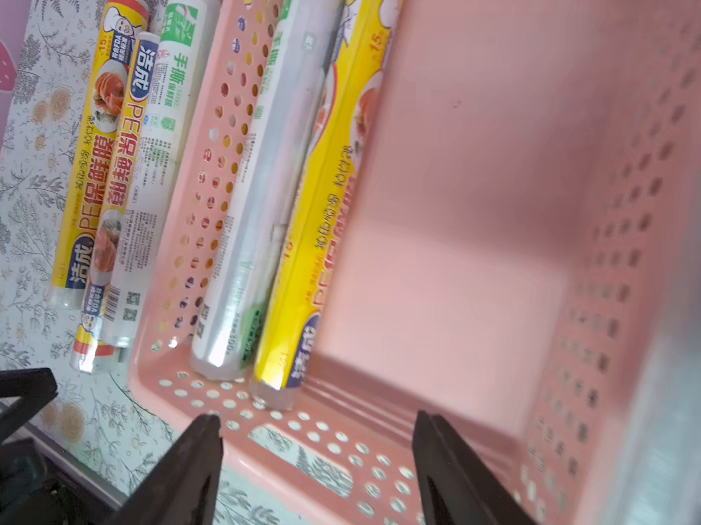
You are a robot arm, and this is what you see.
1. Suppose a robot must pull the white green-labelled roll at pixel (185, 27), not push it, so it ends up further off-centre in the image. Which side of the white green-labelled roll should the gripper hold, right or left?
left
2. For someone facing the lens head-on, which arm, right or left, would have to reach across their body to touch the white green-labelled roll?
left
